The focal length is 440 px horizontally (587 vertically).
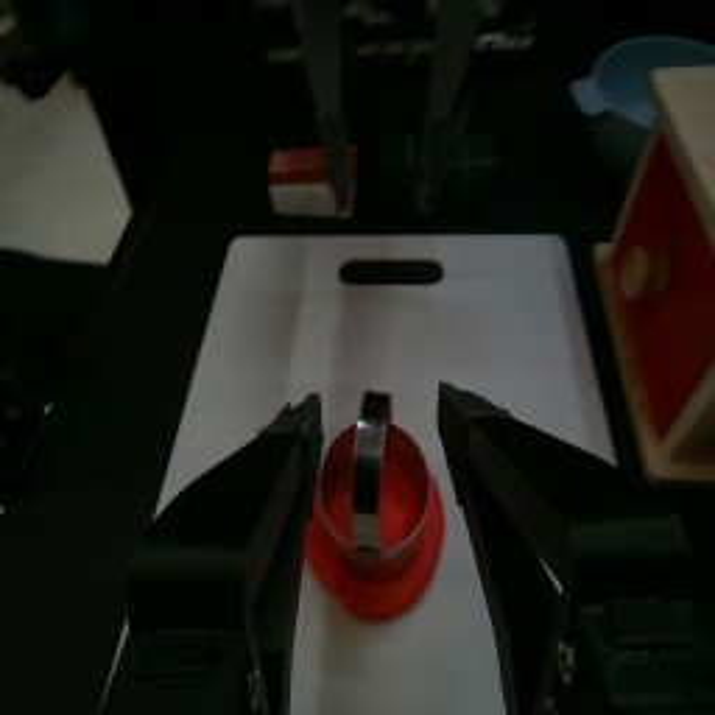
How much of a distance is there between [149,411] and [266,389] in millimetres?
77

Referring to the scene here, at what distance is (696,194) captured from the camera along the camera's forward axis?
20.4 cm

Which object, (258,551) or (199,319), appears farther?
(199,319)

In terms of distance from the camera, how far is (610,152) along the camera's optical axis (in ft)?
1.148

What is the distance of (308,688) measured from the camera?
201 mm

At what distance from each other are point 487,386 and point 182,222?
27.4cm

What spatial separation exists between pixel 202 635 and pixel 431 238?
0.998 feet

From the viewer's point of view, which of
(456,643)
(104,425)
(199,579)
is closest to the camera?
(199,579)

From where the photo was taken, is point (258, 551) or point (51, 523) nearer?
point (258, 551)

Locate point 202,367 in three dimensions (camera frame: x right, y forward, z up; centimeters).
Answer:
(-10.5, 29.7, -0.5)

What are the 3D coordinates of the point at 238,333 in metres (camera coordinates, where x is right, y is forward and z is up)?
(-0.084, 0.309, 0.012)

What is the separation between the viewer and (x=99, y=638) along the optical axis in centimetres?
21.7

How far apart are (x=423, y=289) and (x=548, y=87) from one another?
256mm

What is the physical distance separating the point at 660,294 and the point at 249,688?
0.265 metres

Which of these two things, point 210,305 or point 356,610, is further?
point 210,305

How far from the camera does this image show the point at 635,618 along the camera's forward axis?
0.227 feet

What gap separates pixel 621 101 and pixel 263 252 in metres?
0.330

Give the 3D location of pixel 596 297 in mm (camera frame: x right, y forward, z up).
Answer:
(168, 305, 31)

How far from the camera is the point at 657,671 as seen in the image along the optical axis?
64 mm

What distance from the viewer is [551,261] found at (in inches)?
12.76

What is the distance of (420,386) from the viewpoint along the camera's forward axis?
278 mm

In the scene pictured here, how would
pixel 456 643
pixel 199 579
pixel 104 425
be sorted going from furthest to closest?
pixel 104 425 → pixel 456 643 → pixel 199 579

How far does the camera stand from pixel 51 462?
10.55 inches
